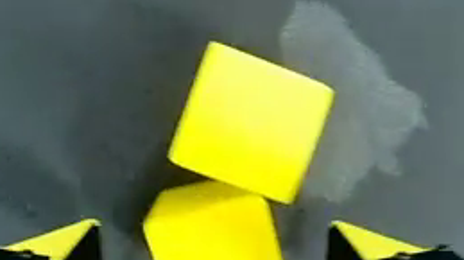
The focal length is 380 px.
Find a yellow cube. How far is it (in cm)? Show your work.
Position in the image: (253, 119)
Opposite edges: (187, 100), (315, 146)
Size in pixels = sqrt((315 - 187)^2 + (146 - 100)^2) = 136 px
Real size ≈ 3.2 cm
Distance from the camera = focal length * real size / size in pixels = 380 * 3.2 / 136 = 8.9 cm
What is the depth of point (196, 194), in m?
0.100
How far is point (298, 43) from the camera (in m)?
0.115
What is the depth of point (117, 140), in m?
0.115
